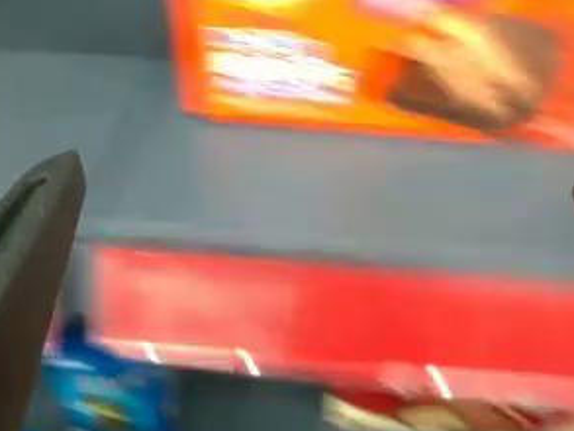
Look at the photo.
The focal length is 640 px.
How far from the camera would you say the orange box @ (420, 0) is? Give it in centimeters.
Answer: 24.7 cm
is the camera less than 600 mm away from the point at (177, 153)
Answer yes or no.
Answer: Yes
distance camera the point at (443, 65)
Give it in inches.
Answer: 10.3 in
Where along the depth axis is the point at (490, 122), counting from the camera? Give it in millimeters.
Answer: 273 mm
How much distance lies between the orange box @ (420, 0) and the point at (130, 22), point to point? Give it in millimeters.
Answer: 178 mm
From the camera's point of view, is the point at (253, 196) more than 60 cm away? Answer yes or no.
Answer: No
